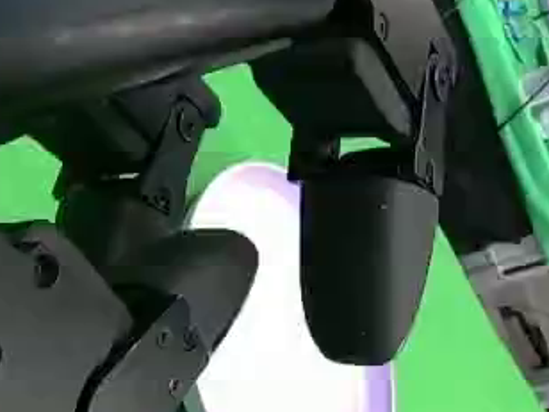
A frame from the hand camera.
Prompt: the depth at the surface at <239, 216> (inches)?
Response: about 15.2 in

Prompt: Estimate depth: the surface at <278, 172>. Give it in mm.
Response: about 398 mm

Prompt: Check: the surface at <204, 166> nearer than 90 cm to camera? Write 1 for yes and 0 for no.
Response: 1

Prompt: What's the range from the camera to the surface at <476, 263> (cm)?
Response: about 106.1 cm

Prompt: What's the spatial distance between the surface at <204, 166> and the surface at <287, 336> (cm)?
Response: about 10.6 cm

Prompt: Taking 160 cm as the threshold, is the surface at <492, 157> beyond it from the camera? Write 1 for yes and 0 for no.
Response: 0

